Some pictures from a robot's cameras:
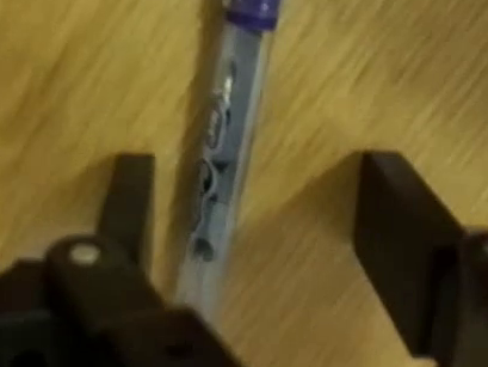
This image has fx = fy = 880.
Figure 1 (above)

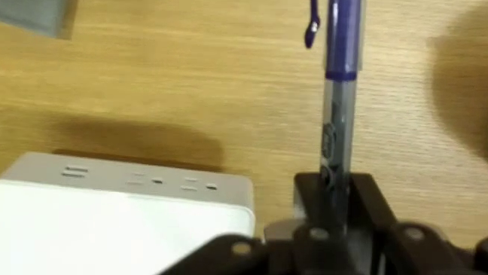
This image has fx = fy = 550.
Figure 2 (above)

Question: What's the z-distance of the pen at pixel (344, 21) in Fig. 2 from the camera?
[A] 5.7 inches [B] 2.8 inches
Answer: A

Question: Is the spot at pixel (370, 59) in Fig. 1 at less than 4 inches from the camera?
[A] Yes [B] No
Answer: B

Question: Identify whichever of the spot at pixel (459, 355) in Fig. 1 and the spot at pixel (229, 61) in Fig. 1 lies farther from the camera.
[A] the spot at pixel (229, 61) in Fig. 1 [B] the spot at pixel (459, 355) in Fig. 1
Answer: A

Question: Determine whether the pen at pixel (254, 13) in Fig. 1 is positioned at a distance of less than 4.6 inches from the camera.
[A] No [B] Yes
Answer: A

